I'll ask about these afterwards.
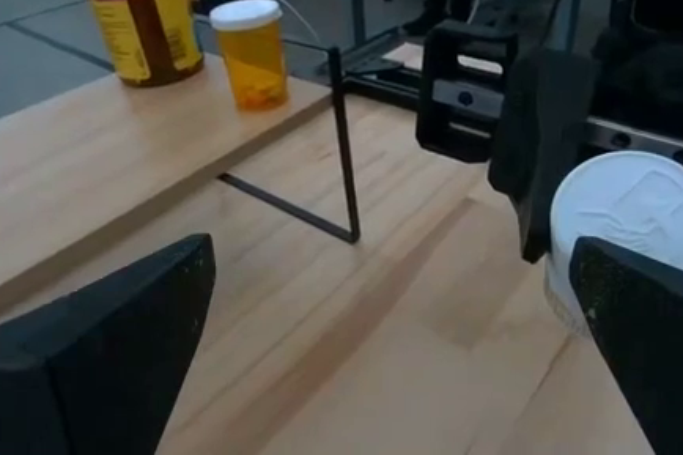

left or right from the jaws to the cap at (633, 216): right
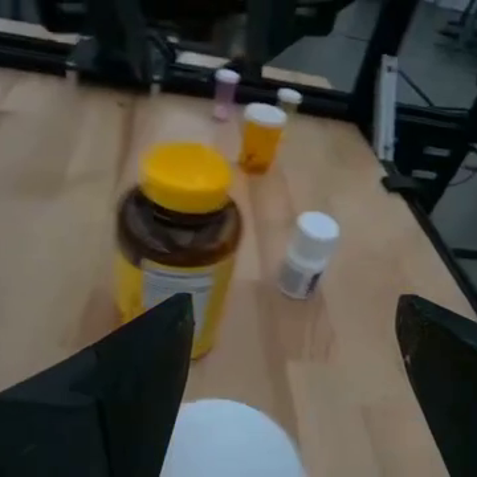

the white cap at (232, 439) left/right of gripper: left
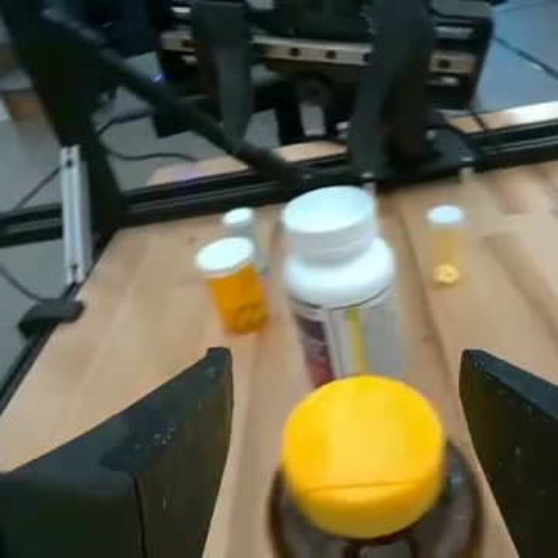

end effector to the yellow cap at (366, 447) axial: 2.0 cm
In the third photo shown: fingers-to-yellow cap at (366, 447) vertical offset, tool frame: down: 3.7 cm
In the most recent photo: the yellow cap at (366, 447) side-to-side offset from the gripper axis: right: 0.6 cm
